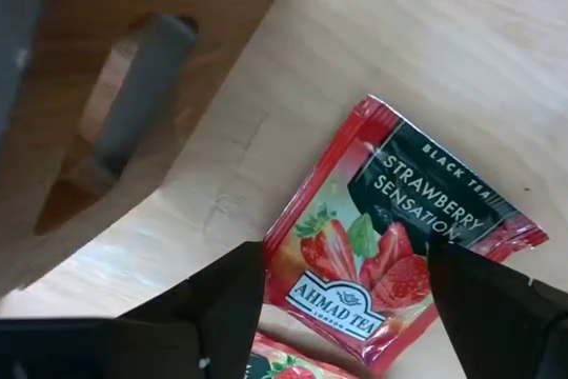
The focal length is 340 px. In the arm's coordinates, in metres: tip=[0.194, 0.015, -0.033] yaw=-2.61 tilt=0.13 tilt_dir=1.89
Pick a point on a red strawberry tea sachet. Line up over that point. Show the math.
Red strawberry tea sachet: at (398, 247)
Where the gripper would land: (347, 248)
Error right in the image ≈ 0.014 m
Error up in the image ≈ 0.004 m
Image right, in the arm's axes = (cos(yaw), sin(yaw)) = (cos(-2.61), sin(-2.61)) = (-0.862, -0.507)
Image up, in the arm's axes = (-sin(yaw), cos(yaw)) = (0.507, -0.862)
Move = error right × image right + error up × image up = 0.014 × (-0.862, -0.507) + 0.004 × (0.507, -0.862) = (-0.010, -0.011) m
Target = tip + move = (0.194, 0.015) + (-0.010, -0.011) = (0.184, 0.004) m
Distance to move = √((-0.010)² + (-0.011)²) = 0.015 m
Lined up to begin with (within 0.02 m)? 0.015 < 0.02, so yes
